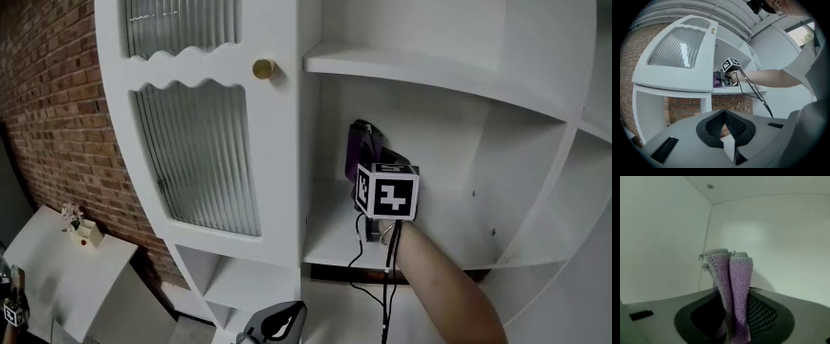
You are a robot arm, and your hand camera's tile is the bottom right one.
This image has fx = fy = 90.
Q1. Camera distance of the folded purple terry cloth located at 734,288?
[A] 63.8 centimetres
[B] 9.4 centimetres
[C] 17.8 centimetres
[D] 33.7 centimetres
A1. [B]

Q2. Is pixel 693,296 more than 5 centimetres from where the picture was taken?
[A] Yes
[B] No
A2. [A]

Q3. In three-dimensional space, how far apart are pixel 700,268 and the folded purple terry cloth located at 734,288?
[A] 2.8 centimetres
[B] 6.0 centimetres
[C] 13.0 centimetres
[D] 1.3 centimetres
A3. [C]

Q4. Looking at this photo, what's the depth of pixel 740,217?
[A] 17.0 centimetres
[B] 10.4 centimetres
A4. [A]

